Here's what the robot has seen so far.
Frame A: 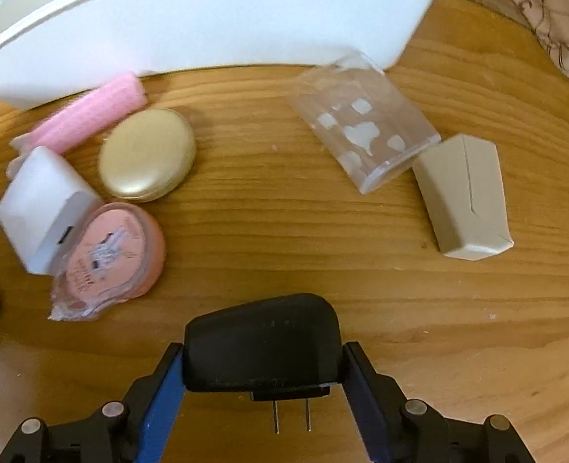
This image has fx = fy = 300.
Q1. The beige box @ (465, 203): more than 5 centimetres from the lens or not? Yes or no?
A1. Yes

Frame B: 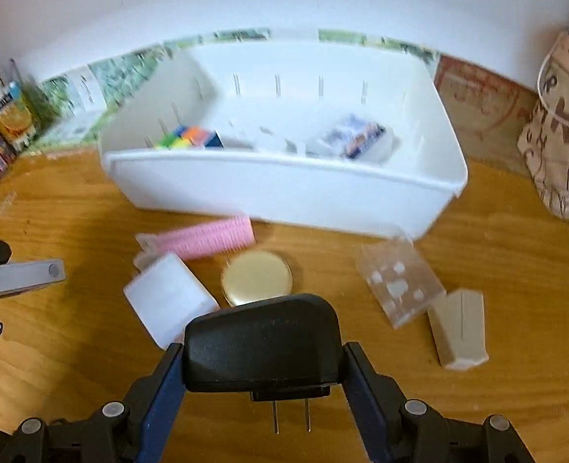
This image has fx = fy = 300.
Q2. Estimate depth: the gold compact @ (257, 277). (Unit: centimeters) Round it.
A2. Roughly 23 centimetres

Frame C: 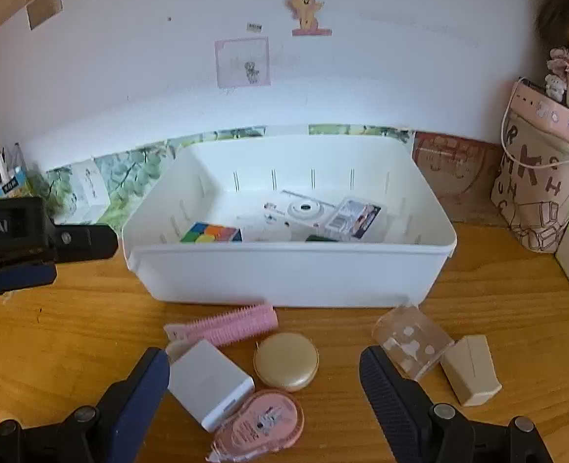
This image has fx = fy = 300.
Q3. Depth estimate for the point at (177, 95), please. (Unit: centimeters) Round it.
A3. Roughly 39 centimetres

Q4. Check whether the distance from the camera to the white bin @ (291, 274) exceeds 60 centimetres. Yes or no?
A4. No

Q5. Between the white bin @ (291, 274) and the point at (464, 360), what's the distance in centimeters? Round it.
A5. Roughly 17 centimetres

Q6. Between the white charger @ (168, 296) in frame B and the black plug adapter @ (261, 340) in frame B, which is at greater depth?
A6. The white charger

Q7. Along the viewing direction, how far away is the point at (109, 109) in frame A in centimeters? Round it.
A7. Roughly 14 centimetres

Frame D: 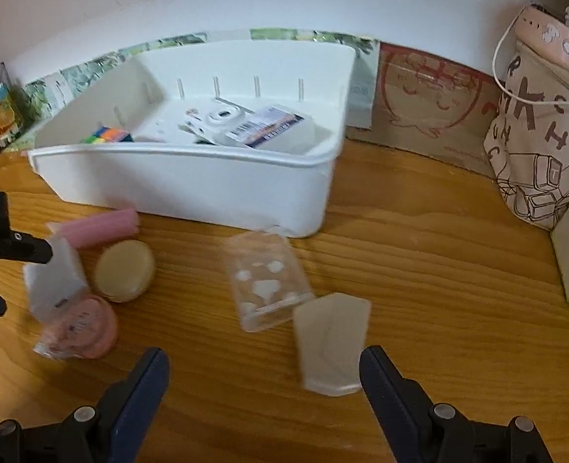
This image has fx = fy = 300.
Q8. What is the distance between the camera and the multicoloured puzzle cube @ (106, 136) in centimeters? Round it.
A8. Roughly 26 centimetres

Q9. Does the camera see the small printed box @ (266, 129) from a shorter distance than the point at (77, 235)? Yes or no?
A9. No

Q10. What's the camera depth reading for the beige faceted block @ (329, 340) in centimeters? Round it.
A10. Roughly 16 centimetres

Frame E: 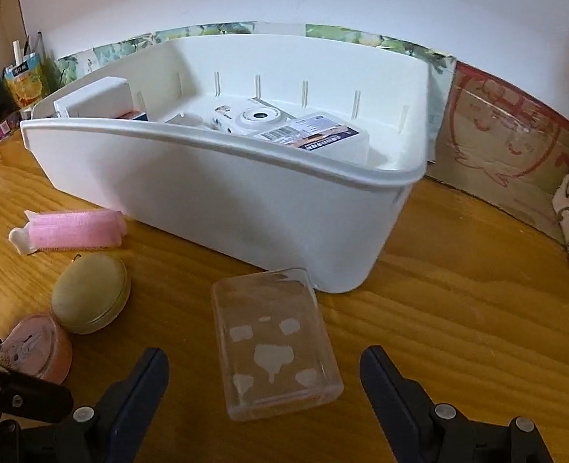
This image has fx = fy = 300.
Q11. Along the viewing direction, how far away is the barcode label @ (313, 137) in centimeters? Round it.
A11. Roughly 21 centimetres

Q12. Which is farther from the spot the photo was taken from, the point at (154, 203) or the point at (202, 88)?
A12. The point at (202, 88)

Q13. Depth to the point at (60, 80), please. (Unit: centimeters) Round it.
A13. Roughly 45 centimetres

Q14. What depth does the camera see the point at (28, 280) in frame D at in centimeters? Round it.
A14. Roughly 18 centimetres

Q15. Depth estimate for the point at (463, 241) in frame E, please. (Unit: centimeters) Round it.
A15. Roughly 20 centimetres

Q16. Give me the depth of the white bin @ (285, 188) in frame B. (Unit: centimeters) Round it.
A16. Roughly 23 centimetres

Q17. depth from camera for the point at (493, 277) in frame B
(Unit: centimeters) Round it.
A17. Roughly 23 centimetres

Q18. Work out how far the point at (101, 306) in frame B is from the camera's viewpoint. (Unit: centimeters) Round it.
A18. Roughly 23 centimetres

